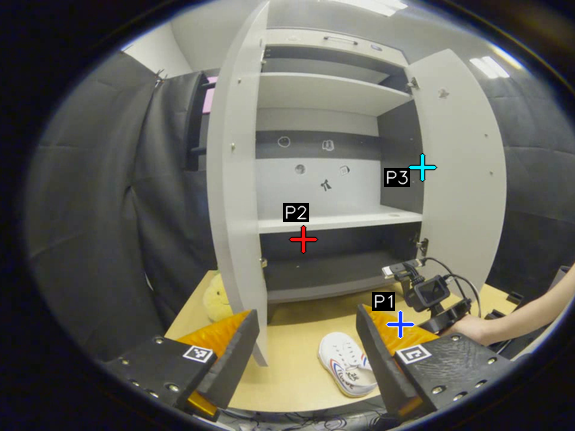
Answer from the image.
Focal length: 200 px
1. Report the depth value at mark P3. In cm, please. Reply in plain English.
The distance from the camera to mark P3 is 43.1cm.
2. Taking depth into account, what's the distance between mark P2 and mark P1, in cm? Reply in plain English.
The distance separating mark P2 and mark P1 is roughly 61.9cm.
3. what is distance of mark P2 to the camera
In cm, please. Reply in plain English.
From the lens, mark P2 is about 70.9cm away.
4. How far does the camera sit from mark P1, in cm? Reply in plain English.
The camera sees mark P1 at a depth of 9.1cm.
